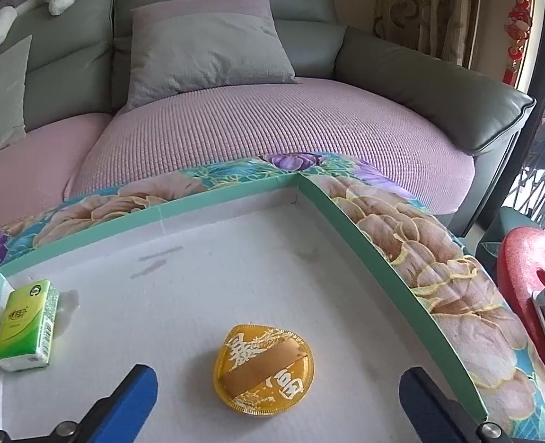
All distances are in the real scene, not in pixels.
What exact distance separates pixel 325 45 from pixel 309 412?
1.035 metres

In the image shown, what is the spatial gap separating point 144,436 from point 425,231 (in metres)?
0.265

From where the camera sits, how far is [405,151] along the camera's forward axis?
476 mm

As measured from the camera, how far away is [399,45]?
0.784 metres

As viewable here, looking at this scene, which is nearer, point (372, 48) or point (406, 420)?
point (406, 420)

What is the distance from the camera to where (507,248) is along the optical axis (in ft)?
0.843

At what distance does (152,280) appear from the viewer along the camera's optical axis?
194mm

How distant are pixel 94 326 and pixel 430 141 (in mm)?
610

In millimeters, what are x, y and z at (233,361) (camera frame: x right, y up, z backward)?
(-19, -68, -131)

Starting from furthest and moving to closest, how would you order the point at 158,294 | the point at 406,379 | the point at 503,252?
the point at 503,252 > the point at 158,294 > the point at 406,379

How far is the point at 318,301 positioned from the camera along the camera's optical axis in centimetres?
18.0

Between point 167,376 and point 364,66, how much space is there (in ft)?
3.089

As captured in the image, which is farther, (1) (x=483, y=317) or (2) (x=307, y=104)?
(2) (x=307, y=104)

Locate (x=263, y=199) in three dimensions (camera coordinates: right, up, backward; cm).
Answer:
(-0.8, 1.9, -25.0)

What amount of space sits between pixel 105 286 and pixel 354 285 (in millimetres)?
182

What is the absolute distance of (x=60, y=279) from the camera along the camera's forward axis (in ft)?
0.636

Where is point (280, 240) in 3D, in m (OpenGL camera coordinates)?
(0.006, -0.014, -0.226)

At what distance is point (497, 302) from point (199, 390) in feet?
0.753

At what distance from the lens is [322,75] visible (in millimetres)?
885

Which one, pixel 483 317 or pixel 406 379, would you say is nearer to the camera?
pixel 406 379

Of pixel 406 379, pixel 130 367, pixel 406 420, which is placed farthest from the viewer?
pixel 130 367

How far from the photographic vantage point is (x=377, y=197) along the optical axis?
0.279 meters

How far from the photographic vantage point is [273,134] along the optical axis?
16.51 inches
